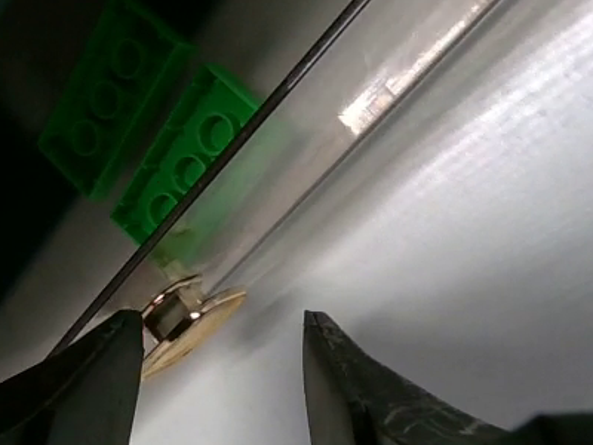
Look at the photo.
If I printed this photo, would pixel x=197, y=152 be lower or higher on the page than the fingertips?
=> higher
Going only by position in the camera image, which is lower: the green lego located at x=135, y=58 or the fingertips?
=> the fingertips
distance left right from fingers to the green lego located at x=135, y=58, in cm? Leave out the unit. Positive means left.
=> +3.0
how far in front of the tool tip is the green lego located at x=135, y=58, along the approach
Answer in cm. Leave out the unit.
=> 9.0
